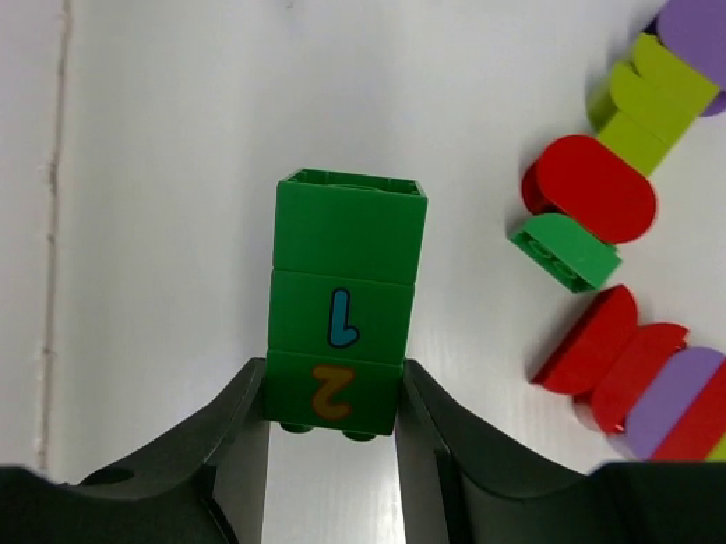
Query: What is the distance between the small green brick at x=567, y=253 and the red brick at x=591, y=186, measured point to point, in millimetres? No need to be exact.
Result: 35
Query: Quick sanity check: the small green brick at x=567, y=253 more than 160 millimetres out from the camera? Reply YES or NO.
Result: YES
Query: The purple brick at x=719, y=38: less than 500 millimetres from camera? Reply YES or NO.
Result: YES
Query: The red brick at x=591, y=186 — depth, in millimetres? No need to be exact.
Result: 273
